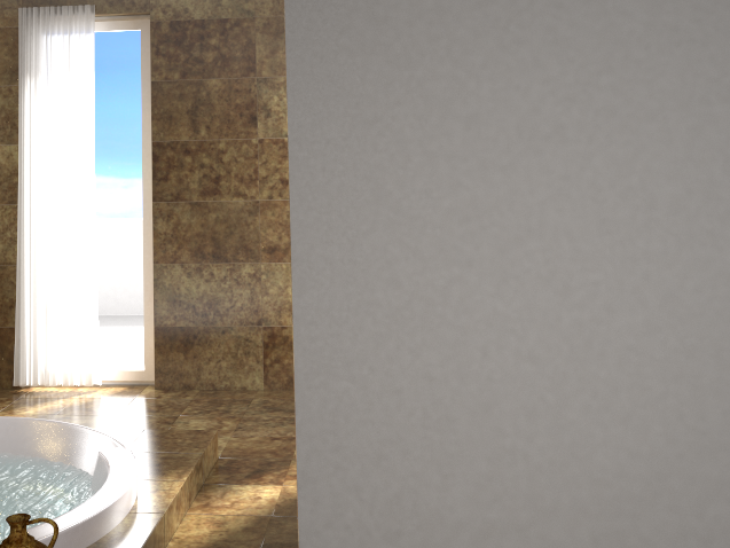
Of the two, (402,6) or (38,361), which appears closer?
(402,6)

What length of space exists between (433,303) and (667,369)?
1.42ft

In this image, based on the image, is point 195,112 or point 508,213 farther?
point 195,112

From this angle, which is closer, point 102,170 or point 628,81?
point 628,81

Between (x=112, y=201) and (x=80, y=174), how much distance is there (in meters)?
15.2

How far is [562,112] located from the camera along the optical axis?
1.89 m

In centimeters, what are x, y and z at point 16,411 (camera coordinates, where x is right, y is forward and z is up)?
(-188, 552, -73)

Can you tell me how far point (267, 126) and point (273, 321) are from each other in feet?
3.65

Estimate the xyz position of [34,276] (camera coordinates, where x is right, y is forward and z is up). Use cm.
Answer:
(-194, 584, -3)

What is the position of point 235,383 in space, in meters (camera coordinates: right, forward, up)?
(-0.75, 5.92, -0.61)

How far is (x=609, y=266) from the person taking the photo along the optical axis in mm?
1924

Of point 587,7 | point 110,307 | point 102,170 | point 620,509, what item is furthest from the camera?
point 102,170

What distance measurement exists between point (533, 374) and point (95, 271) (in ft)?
14.3

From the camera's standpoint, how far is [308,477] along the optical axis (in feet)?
6.57

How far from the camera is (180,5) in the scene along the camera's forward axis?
222 inches

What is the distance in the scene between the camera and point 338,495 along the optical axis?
2.00m

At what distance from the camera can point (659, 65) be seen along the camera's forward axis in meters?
1.87

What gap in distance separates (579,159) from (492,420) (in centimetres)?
51

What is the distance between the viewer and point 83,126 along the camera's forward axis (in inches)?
226

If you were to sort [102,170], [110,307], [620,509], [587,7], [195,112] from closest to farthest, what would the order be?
[587,7]
[620,509]
[195,112]
[110,307]
[102,170]

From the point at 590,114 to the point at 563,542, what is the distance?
0.78 meters

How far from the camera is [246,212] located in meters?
5.79

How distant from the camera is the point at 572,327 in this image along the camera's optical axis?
1941mm
